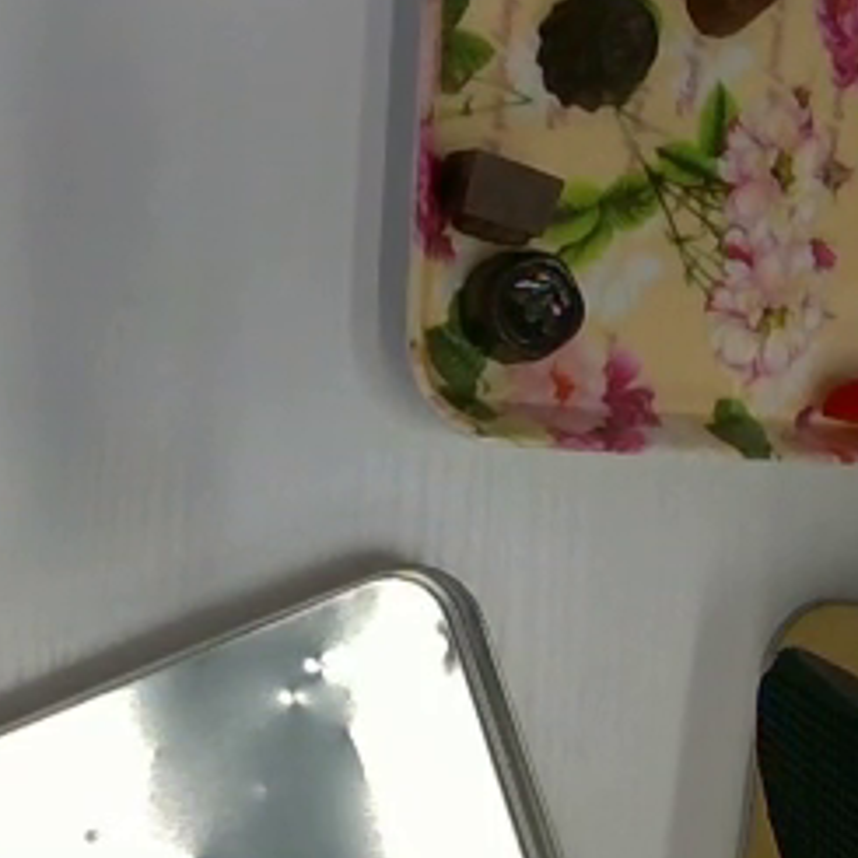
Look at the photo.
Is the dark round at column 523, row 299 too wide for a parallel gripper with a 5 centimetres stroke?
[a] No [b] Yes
[a]
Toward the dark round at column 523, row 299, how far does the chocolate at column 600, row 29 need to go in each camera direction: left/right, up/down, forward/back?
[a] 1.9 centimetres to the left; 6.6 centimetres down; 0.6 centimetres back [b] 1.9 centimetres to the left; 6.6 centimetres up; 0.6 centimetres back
[a]
